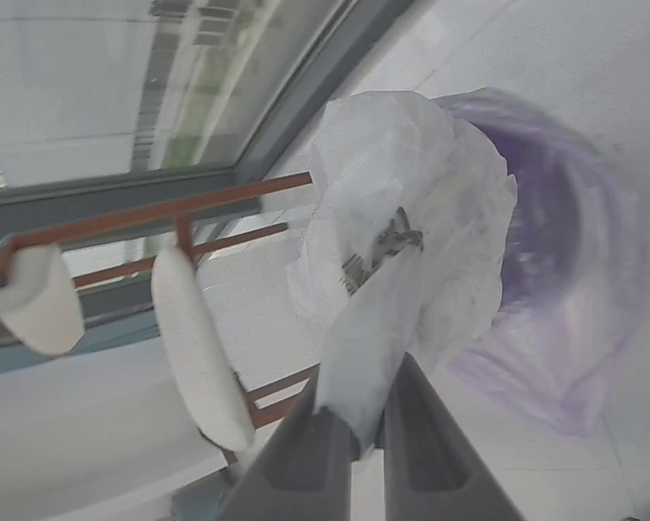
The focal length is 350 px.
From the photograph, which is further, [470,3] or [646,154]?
[470,3]

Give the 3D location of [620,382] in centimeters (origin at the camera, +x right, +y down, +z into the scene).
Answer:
(44.7, 22.0, 45.1)

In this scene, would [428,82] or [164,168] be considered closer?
[428,82]

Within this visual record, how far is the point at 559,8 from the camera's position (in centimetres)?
34.8

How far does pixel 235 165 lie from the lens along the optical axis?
3.686 ft

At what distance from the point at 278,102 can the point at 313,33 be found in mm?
249

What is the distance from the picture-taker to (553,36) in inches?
14.65

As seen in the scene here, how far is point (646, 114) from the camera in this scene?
318 mm

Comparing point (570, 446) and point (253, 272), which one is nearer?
point (570, 446)

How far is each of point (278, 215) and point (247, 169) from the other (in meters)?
0.173

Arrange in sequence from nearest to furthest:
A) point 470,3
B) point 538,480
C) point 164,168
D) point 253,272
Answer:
point 470,3
point 538,480
point 164,168
point 253,272

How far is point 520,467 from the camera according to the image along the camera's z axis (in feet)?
2.151

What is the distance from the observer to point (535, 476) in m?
0.632

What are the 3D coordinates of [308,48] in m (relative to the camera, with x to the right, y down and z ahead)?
(-0.046, -0.445, 0.672)

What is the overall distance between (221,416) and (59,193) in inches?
29.31

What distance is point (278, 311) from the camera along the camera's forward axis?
1.231 metres

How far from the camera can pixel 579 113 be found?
389 mm

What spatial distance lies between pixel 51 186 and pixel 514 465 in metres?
1.280

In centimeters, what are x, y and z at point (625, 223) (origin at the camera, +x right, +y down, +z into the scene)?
(40.1, -2.8, 38.0)

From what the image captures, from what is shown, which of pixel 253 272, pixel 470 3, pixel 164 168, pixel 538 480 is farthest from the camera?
pixel 253 272

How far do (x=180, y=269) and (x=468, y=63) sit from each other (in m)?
0.582

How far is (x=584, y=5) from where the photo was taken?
1.049ft

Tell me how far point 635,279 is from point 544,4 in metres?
0.420
